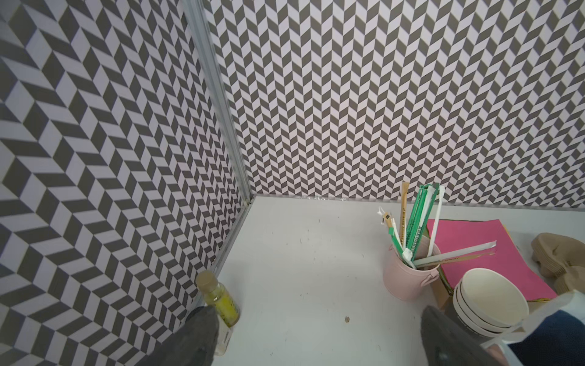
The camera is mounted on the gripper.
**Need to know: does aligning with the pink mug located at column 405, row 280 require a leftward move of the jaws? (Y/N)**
N.

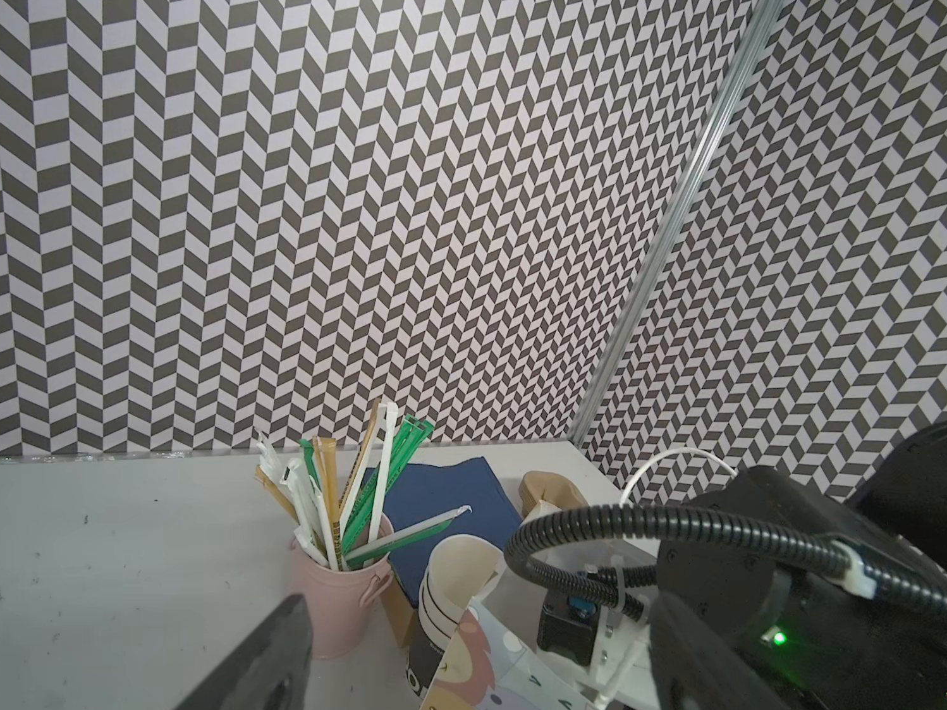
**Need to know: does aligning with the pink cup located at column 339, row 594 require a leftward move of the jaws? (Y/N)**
Y.

